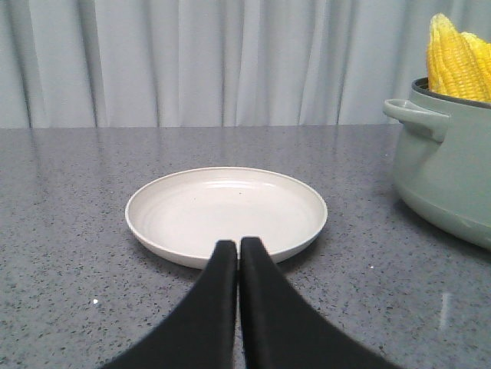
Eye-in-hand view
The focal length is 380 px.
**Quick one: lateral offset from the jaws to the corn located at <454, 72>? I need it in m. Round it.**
0.21 meters to the right

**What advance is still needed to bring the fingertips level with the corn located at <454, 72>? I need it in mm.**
275 millimeters

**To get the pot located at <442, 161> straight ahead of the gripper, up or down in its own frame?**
down

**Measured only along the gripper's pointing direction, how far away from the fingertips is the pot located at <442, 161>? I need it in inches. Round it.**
9 inches

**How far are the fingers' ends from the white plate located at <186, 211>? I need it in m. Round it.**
0.29 meters

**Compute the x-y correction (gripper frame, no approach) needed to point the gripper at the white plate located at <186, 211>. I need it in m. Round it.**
0.05 meters to the left, 0.12 meters down

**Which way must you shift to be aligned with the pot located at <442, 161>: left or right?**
right

